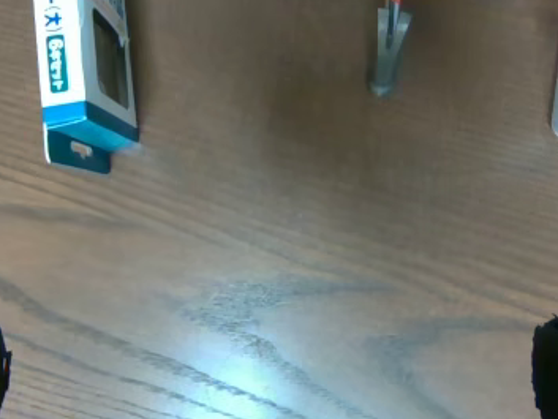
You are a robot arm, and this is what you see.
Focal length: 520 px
How far do the arm's fingertips sit from the blue-and-white box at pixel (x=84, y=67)? Roughly is fine. 0.19 metres.
